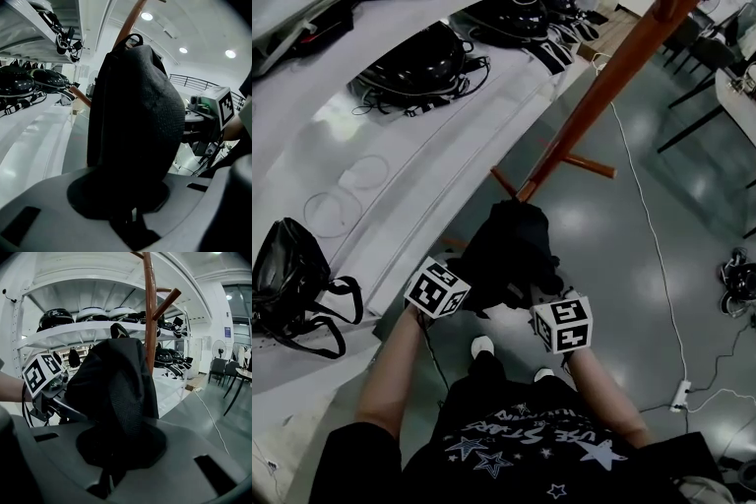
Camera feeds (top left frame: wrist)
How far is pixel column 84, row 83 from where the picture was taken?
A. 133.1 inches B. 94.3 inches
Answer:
A. 133.1 inches
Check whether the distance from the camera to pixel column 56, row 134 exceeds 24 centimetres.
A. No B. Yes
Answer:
B. Yes
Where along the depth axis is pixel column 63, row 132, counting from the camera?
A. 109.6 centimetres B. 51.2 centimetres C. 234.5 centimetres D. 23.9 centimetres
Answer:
A. 109.6 centimetres
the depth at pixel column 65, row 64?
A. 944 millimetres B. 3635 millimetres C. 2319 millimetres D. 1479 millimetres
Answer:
C. 2319 millimetres
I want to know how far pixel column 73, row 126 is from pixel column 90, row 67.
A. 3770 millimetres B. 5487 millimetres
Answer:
A. 3770 millimetres
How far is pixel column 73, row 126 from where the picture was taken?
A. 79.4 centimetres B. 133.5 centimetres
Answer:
B. 133.5 centimetres
